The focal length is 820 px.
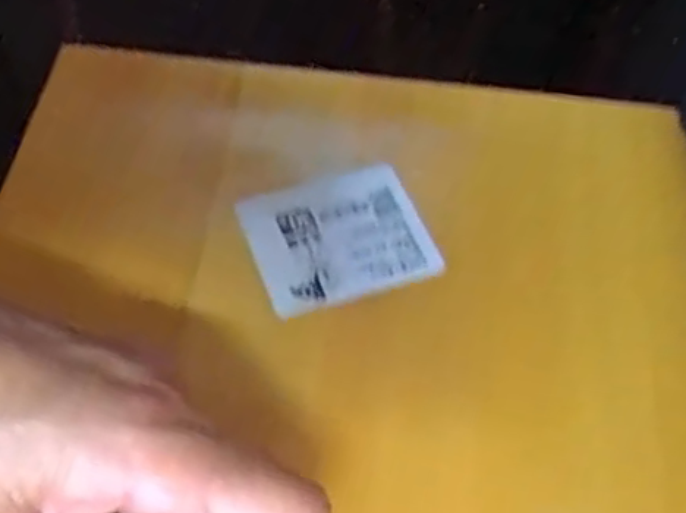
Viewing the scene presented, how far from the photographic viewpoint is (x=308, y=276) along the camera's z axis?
10.74 inches

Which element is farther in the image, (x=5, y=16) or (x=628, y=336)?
(x=5, y=16)

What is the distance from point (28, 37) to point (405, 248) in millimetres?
324

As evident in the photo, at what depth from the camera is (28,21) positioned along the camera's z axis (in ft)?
1.584

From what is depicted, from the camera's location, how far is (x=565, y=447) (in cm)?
46.6

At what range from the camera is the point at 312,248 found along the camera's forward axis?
0.279 metres

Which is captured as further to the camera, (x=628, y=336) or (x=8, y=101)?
(x=8, y=101)

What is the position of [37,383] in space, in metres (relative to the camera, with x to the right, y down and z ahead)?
(-0.061, 0.025, 0.159)

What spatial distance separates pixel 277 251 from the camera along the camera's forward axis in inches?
10.95

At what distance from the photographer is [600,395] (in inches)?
17.42

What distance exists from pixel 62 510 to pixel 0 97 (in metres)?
0.416

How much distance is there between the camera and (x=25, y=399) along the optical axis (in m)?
0.157

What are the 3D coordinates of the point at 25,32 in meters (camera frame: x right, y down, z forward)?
(-0.192, -0.135, 0.489)

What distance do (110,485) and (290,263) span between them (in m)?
0.125

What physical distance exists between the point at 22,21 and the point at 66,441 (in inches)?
15.56

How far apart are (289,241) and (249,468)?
0.384ft

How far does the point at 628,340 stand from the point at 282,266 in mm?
224

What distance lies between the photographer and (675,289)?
1.294 ft

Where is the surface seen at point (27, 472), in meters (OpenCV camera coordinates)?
(-0.063, 0.043, 0.157)

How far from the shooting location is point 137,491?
0.164 m
